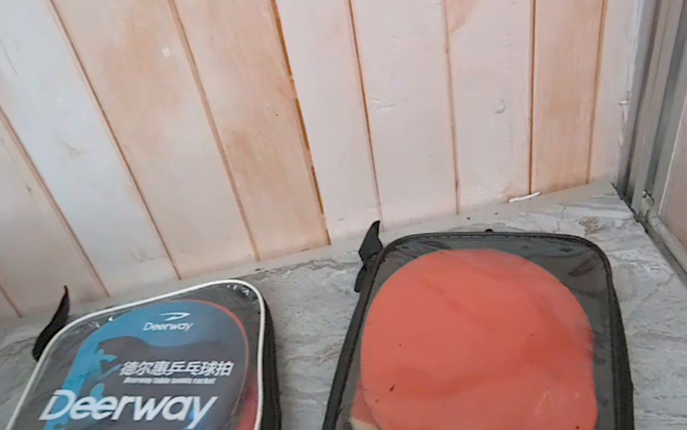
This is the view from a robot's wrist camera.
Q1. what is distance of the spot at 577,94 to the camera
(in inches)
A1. It's roughly 19.2 inches from the lens.

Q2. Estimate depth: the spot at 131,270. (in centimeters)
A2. Approximately 53.4 centimeters.

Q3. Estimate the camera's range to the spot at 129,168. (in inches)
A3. The depth is 19.1 inches.

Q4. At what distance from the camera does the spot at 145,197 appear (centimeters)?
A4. Depth: 49.9 centimeters.

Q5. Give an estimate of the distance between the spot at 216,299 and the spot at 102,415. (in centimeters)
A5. I get 10.8 centimeters.

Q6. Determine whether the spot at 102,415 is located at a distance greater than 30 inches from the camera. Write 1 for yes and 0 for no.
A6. 0

